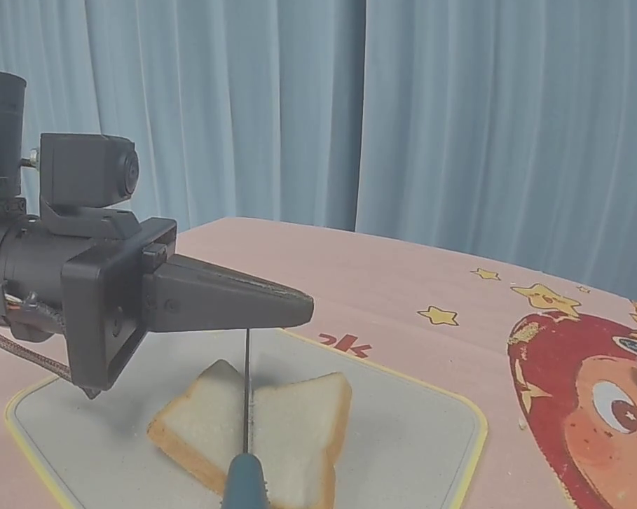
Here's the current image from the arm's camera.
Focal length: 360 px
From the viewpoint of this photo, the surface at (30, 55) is 157.3 cm away.
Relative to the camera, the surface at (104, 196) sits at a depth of 13.3 cm.
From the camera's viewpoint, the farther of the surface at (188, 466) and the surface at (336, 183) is the surface at (336, 183).
